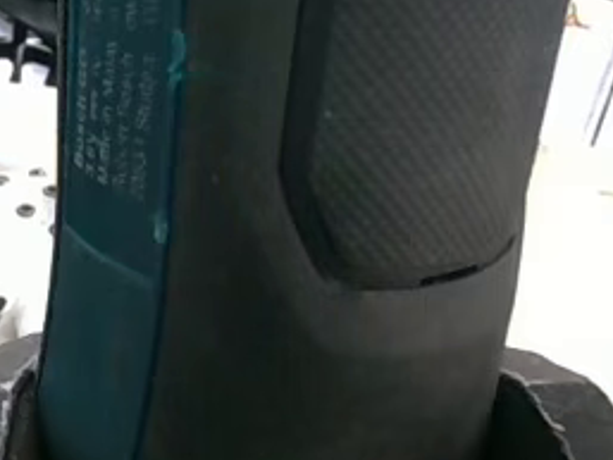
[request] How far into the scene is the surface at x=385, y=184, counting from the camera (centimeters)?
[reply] approx. 6.2cm
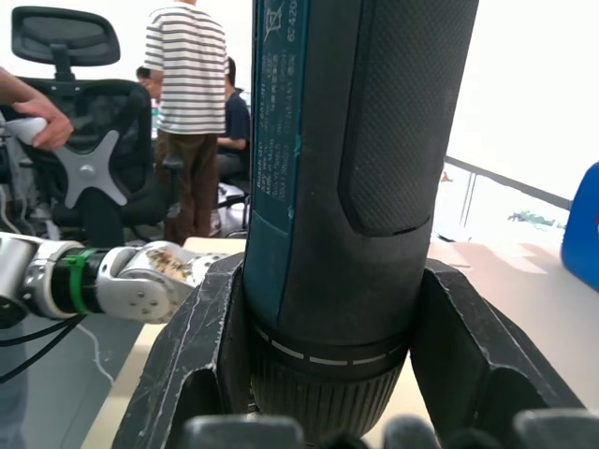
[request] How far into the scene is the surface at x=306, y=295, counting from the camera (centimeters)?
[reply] approx. 6.6cm
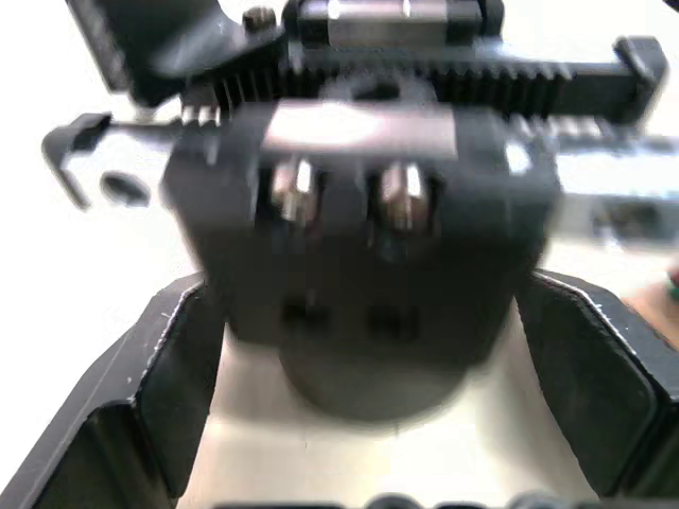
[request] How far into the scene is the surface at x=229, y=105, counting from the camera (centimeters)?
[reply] approx. 6.6cm
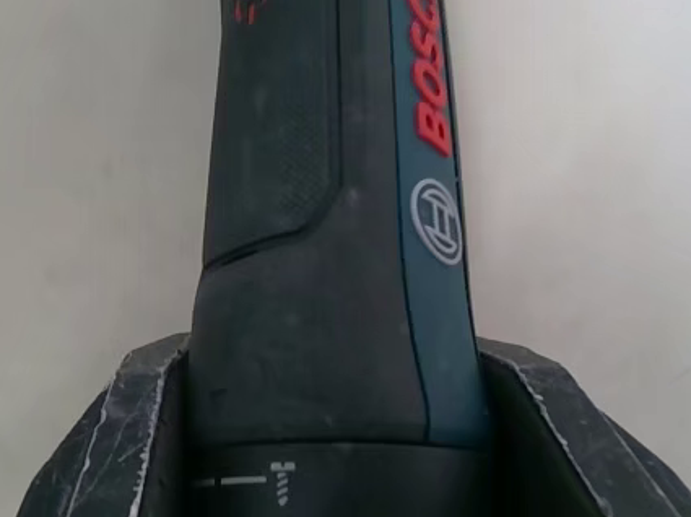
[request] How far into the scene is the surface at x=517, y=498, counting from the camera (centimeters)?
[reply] approx. 7.4cm
